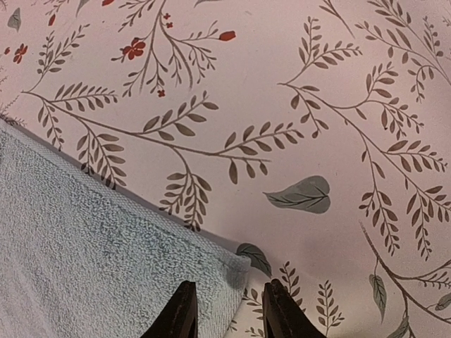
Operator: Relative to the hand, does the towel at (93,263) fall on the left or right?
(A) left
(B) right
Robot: A
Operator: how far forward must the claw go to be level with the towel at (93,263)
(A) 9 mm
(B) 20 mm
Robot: B
